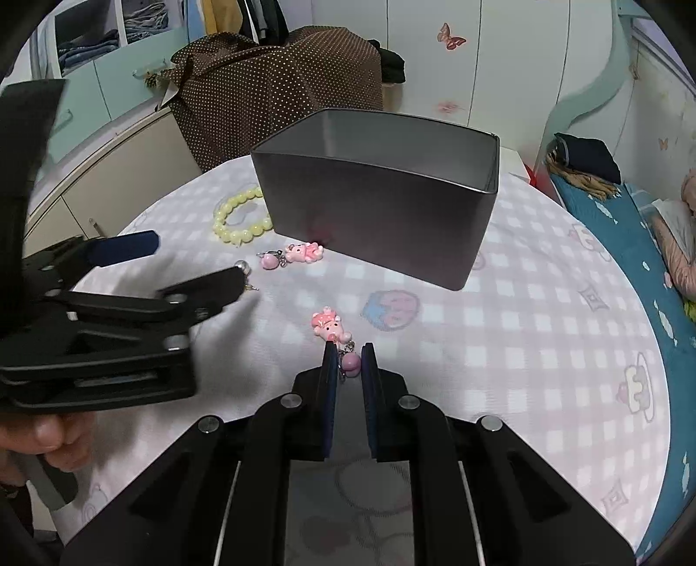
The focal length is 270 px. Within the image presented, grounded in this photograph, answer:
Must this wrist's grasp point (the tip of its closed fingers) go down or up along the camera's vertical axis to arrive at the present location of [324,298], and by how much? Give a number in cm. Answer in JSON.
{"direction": "up", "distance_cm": 2.8}

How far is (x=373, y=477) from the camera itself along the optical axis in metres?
0.093

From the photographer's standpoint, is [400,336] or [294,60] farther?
[294,60]

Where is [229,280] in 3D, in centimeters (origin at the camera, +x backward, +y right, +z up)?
(-11.8, -5.5, 0.1)

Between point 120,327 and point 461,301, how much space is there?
0.537ft

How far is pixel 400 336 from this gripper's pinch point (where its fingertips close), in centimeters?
2.9

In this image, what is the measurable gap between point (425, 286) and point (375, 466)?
10.2 cm

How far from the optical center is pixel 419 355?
12.8cm

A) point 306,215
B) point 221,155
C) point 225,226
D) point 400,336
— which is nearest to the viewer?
point 400,336

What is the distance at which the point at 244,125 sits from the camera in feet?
1.924

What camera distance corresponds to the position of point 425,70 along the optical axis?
0.866m

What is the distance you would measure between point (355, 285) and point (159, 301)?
0.108 meters

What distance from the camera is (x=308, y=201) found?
153 mm

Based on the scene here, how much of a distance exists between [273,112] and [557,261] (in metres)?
0.593

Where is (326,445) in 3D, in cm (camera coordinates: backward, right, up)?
(-6.2, -0.6, -4.3)

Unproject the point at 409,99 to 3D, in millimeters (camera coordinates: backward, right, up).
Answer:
(-1010, 286, 849)

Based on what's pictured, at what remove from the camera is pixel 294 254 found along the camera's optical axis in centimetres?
17.2

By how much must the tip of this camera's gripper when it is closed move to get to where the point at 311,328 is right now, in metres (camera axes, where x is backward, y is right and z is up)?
(-0.013, -0.021, 0.013)

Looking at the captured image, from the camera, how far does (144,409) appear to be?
112 mm

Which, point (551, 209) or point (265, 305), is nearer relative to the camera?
point (265, 305)

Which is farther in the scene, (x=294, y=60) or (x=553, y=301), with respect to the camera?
(x=294, y=60)

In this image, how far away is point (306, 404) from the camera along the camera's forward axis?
7.5cm

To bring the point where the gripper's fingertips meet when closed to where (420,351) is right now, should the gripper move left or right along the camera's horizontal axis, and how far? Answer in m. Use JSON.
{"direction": "right", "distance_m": 0.036}

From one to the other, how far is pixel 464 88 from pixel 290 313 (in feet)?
4.102

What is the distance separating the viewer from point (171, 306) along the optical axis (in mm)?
78

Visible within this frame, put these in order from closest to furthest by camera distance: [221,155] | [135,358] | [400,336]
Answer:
[135,358]
[400,336]
[221,155]

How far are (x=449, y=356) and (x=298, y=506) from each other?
0.336ft
